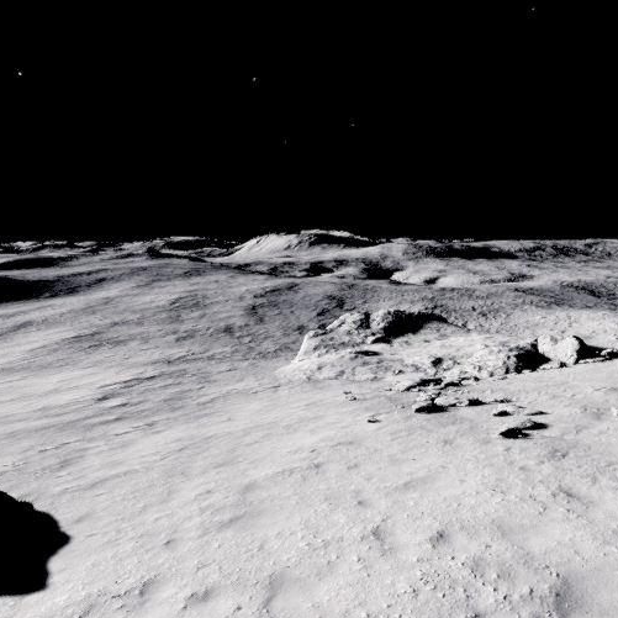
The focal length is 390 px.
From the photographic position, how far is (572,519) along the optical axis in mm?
7053

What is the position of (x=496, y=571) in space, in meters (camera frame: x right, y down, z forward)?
(2.77, 3.93, 5.76)

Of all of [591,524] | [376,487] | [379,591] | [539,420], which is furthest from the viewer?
[539,420]

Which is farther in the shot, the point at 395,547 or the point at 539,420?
the point at 539,420

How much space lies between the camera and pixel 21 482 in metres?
12.1

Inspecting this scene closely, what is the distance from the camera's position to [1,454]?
15.5 metres

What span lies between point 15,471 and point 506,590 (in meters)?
15.6

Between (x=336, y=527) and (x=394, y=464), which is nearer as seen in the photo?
(x=336, y=527)

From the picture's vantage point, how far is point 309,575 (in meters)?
6.08

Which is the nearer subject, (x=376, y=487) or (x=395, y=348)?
(x=376, y=487)

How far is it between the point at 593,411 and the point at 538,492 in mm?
7465

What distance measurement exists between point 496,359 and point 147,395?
24.3 metres

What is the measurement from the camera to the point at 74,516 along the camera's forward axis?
9232mm

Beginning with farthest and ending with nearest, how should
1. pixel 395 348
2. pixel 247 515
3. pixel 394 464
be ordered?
pixel 395 348 > pixel 394 464 > pixel 247 515

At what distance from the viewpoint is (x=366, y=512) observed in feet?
26.5

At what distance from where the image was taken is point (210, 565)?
21.7 ft

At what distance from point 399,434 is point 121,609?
32.5 ft

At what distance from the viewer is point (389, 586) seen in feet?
18.5

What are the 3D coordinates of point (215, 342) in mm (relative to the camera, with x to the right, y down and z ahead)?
(-13221, 4924, 54277)

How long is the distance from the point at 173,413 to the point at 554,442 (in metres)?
17.4

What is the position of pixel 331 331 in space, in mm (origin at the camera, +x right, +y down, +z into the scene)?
(2552, 2959, 47948)

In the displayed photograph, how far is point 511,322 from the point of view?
61687 mm

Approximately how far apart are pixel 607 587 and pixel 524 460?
195 inches
